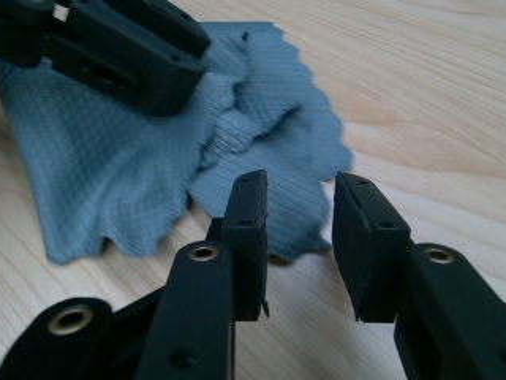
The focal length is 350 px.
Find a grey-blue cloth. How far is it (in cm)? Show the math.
Position in the image: (119, 162)
Edges: (30, 177), (341, 126)
Size in pixels = sqrt((341 - 30)^2 + (177 - 126)^2) = 315 px
Real size ≈ 11.8 cm
Distance = focal length * real size / size in pixels = 350 * 11.8 / 315 = 13.1 cm
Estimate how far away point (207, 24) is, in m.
0.178
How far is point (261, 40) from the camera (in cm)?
17.0
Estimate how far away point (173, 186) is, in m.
0.116
